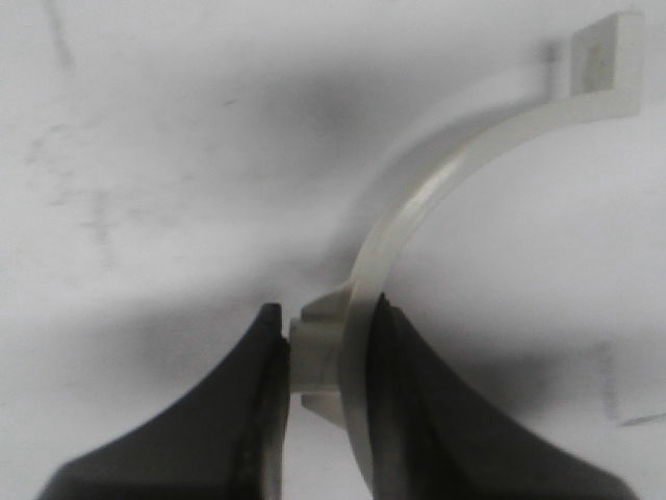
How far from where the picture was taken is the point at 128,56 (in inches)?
5.33

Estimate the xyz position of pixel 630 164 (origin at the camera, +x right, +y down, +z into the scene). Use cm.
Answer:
(8.2, -1.7, 14.2)

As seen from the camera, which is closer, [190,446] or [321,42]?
[190,446]

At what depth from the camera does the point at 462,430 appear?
0.238ft

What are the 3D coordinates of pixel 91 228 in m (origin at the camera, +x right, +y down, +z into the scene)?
(-0.067, 0.000, 0.142)

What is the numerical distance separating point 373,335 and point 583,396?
7.5 centimetres

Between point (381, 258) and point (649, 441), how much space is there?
10.6cm

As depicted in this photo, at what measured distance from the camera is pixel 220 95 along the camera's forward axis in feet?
0.450

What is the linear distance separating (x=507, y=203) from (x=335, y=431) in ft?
0.273

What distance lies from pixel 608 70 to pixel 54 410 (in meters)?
0.173

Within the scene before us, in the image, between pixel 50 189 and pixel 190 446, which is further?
pixel 50 189

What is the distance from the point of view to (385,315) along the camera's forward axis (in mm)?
119

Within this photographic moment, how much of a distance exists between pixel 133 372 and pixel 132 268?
3.1 centimetres

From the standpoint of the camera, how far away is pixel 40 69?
0.135 meters

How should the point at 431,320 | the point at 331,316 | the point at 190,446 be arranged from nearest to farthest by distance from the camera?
1. the point at 190,446
2. the point at 331,316
3. the point at 431,320

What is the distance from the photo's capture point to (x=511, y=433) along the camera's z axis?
7.3cm

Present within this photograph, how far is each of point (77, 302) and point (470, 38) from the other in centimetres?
13.0

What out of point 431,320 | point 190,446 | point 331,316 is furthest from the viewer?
point 431,320

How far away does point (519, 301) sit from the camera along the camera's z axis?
148 millimetres

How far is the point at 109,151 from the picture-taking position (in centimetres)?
13.9

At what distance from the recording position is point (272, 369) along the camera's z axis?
0.326 ft

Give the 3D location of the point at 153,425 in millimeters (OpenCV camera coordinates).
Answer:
(-25, 28, 72)

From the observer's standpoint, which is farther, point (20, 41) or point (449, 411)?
point (20, 41)
